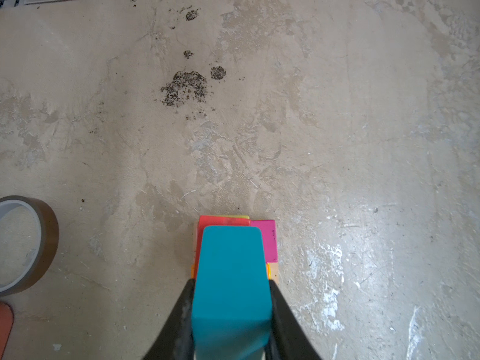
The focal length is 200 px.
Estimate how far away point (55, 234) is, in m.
0.211
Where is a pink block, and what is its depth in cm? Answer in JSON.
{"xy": [268, 238], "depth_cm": 15.1}
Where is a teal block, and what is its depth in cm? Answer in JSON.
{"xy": [232, 296], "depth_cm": 8.0}
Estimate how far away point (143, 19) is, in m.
0.278
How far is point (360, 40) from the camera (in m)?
0.237
